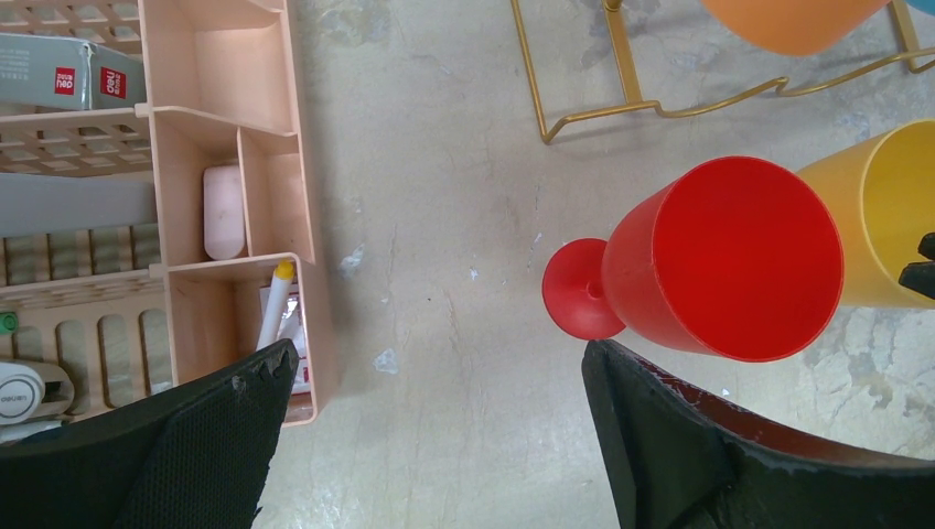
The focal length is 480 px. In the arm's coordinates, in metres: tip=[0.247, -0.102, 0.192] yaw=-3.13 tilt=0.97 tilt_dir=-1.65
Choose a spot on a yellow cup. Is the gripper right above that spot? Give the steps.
Yellow cup: at (898, 179)
Going straight down, the gripper lands at: (425, 340)
Offset right in the picture ≈ 0.232 m
Offset up in the picture ≈ 0.082 m
Picture right, in the arm's axes = (cos(yaw), sin(yaw)) = (cos(-3.13), sin(-3.13)) = (-1.000, -0.012)
Picture up, in the arm's axes = (-sin(yaw), cos(yaw)) = (0.012, -1.000)
Move = offset right × picture right + offset up × picture up = 0.232 × (-1.000, -0.012) + 0.082 × (0.012, -1.000) = (-0.231, -0.085) m
Goal = tip + move = (0.247, -0.102) + (-0.231, -0.085) = (0.016, -0.187) m
Distance to move = √((-0.231)² + (-0.085)²) = 0.246 m
Lined up (within 0.02 m)? 0.246 ≥ 0.02, so no
